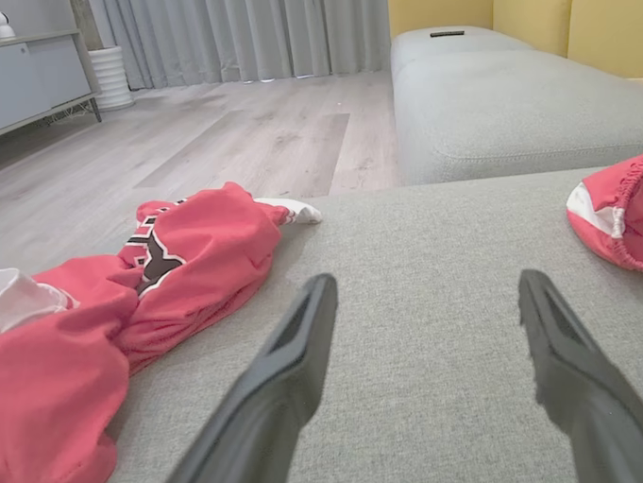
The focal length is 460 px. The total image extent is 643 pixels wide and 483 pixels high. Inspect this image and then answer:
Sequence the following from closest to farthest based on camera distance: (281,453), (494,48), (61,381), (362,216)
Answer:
(281,453), (61,381), (362,216), (494,48)

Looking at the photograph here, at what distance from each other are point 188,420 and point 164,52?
4164 mm

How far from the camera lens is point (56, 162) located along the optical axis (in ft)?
7.66

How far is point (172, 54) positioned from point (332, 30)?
1.28 meters

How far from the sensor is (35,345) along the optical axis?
257mm

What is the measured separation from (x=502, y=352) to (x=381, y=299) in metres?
0.09

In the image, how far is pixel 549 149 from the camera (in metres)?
0.67

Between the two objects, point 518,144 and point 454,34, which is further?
point 454,34

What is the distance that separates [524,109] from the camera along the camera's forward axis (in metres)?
0.78

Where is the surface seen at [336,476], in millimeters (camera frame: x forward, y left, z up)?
(220, -7, -112)

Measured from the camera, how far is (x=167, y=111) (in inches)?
123.40

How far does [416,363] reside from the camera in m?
0.26

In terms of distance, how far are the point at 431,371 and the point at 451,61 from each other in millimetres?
1253

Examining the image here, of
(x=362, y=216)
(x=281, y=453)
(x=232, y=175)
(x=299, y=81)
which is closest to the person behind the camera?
(x=281, y=453)

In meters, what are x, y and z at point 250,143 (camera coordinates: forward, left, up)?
(2.217, 0.308, 0.447)

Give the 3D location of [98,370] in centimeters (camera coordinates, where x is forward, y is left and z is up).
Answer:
(26.5, 11.3, -6.7)

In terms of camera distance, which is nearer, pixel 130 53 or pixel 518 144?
pixel 518 144

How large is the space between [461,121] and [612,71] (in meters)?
0.76

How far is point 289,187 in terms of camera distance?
164.6cm

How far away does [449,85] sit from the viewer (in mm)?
1043

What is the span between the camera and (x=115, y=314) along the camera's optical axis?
0.980 ft

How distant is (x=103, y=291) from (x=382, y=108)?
2415 millimetres

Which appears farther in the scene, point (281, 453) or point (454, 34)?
point (454, 34)
